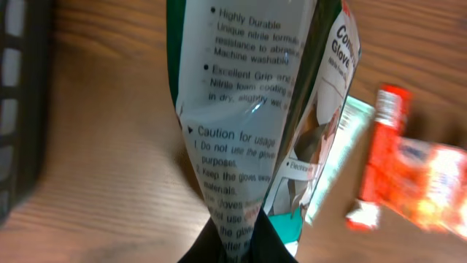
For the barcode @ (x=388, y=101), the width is 2.2 cm.
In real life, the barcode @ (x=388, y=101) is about 3.3 cm long.
